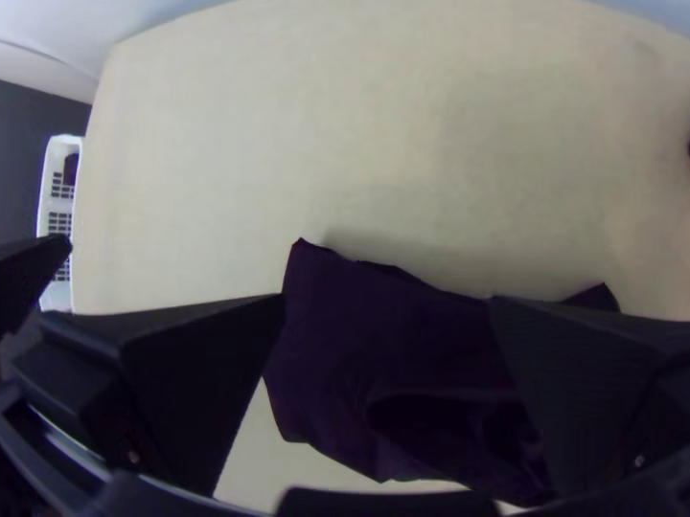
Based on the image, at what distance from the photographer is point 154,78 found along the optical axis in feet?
1.282

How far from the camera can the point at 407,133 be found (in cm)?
25.6

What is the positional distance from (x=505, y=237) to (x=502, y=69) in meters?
0.144

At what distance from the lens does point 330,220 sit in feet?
0.951

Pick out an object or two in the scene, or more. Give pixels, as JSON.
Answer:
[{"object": "shirt", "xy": [391, 354]}]

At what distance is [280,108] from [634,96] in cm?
34.0

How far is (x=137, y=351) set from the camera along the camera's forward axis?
50mm

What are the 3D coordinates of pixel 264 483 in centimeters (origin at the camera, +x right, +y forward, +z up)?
(-12.1, 36.8, -31.4)

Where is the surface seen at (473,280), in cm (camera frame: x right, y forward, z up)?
(10.1, 24.7, -1.9)

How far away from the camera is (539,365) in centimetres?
7.2

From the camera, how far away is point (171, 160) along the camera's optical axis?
0.372m

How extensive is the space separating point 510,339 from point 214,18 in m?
0.490

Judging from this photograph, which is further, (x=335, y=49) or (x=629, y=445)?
(x=335, y=49)

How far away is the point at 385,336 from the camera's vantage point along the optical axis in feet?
0.790

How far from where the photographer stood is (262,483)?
370 millimetres

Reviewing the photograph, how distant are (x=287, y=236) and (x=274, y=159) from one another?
0.077 m

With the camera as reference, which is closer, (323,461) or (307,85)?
(307,85)

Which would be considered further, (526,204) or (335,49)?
(335,49)
